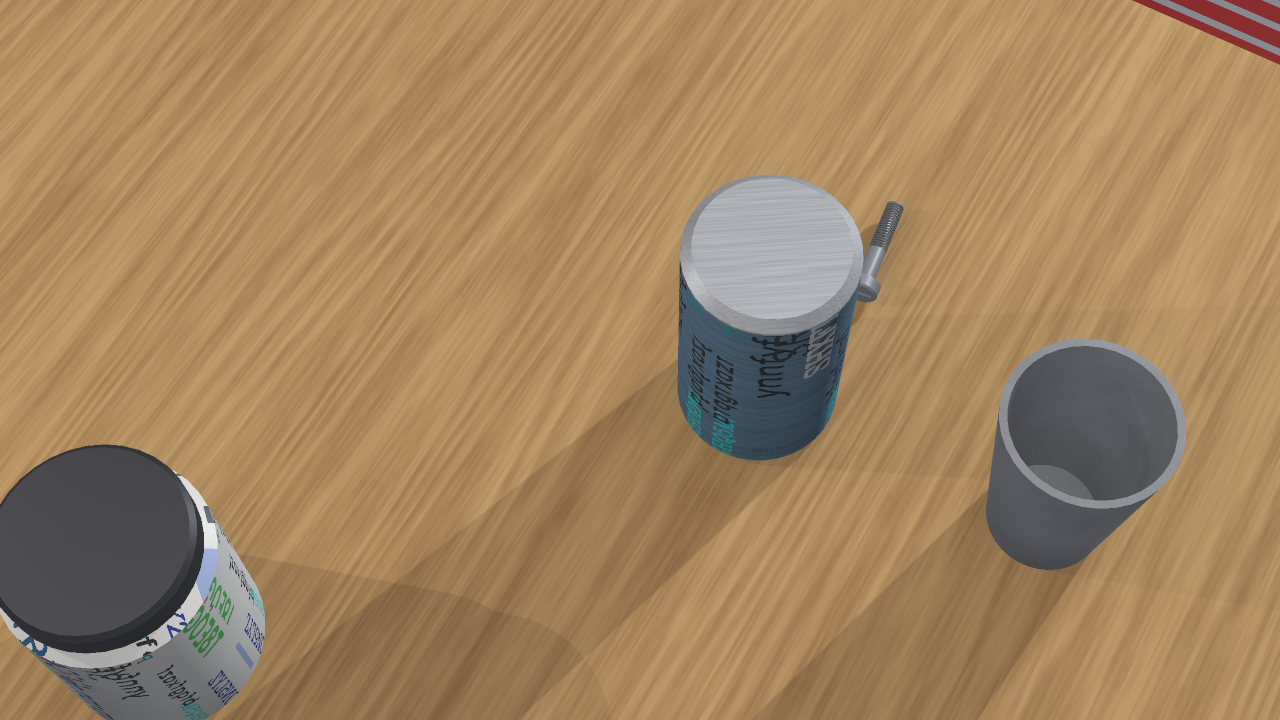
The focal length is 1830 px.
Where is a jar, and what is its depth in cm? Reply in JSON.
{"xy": [127, 586], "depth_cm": 61.1}
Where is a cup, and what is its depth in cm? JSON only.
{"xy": [1079, 448], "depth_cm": 72.5}
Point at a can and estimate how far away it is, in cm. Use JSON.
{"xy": [765, 314], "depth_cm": 64.1}
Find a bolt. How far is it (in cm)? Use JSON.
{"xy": [878, 252], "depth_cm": 77.8}
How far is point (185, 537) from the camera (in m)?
0.619
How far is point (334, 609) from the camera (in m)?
0.723
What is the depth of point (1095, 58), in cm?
83.5
